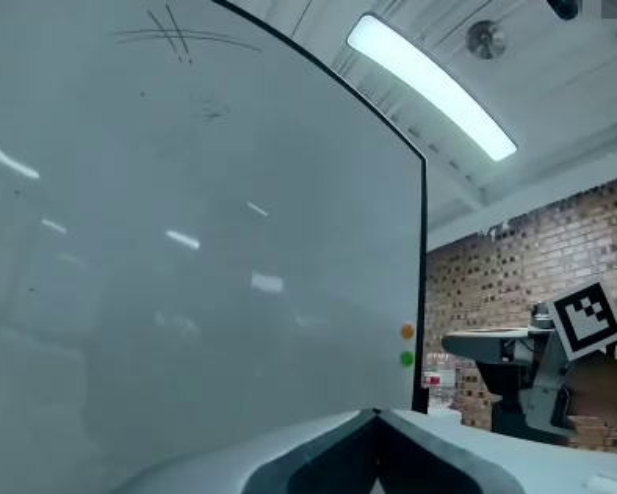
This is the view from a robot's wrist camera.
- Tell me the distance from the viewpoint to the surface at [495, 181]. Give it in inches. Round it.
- Approximately 73 in.
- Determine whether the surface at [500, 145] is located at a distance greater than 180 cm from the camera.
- No.
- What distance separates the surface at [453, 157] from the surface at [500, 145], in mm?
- Approximately 718 mm.
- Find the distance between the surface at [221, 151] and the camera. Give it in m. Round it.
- Approximately 0.30 m.
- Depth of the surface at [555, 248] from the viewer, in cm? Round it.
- Approximately 114 cm.
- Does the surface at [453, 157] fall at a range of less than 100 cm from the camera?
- No.
